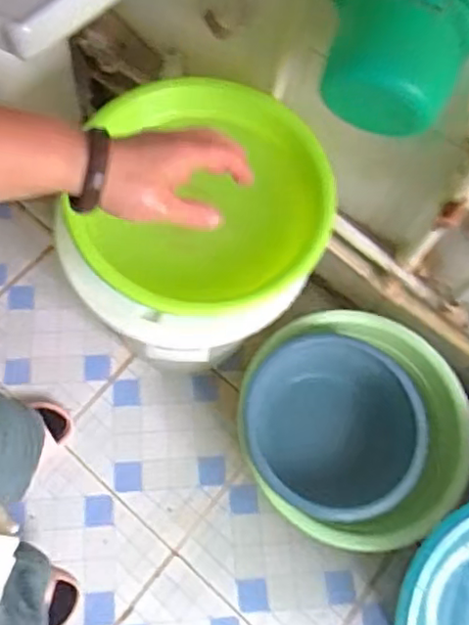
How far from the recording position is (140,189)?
1.340ft

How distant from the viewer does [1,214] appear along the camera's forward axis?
131.6 centimetres

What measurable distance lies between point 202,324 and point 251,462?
0.330m

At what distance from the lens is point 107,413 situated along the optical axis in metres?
1.213

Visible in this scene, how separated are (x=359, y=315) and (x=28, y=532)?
701 millimetres

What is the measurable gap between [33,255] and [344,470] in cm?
74.3

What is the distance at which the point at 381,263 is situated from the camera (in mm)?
1046

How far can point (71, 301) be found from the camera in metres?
1.274

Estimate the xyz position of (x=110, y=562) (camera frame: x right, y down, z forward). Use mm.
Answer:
(-218, 434, 1132)

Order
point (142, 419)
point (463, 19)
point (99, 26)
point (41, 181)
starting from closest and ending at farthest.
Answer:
1. point (41, 181)
2. point (463, 19)
3. point (99, 26)
4. point (142, 419)

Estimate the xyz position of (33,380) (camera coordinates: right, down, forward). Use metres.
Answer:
(-0.389, 0.131, 1.213)

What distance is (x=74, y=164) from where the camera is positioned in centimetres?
38.9

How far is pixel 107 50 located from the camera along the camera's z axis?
108.0cm

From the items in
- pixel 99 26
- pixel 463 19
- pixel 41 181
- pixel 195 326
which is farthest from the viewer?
pixel 99 26

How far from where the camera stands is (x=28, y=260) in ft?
4.233

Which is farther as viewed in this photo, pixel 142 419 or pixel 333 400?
pixel 142 419

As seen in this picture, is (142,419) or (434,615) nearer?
(434,615)

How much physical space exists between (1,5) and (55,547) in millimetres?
892

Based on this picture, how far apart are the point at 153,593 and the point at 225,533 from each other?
158mm

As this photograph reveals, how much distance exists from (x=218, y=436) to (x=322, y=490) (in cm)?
25.2

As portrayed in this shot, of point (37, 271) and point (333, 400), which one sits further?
point (37, 271)

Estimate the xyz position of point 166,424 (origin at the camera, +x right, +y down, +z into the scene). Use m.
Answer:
(-0.131, 0.213, 1.222)

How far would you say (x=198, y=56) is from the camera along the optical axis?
3.410 ft
